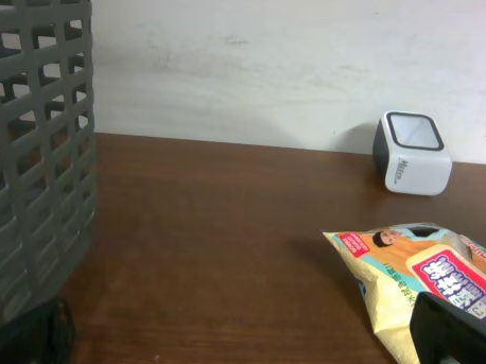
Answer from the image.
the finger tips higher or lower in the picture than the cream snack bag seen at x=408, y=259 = lower
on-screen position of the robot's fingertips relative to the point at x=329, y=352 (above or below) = above
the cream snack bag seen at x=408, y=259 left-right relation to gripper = right
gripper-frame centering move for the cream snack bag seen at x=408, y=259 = right by 14.8 cm, down by 11.9 cm
